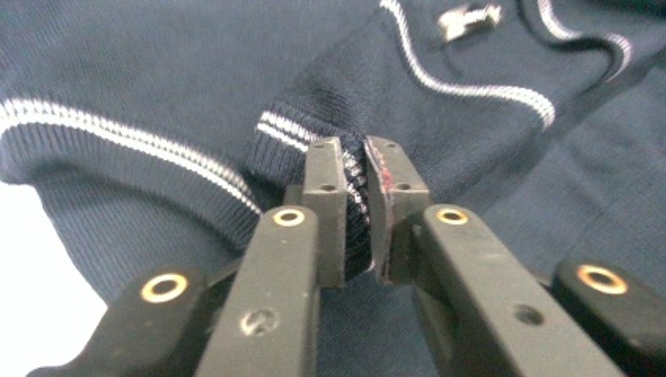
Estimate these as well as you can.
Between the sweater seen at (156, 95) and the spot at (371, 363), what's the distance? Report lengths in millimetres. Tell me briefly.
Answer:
About 137 mm.
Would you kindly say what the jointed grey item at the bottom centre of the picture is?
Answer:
It is a robotic gripper with two fingers.
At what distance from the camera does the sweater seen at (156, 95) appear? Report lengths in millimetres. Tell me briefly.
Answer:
Around 147 mm.
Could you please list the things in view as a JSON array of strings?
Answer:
["dark blue knit garment", "white stitching", "gripper", "small shiny silvery piece", "white surface"]
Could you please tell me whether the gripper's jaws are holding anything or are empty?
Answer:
The gripper's jaws are closed on a fold of dark fabric.
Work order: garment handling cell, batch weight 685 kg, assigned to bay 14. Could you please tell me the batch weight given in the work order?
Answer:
The batch weight given in the work order is 685 kg.
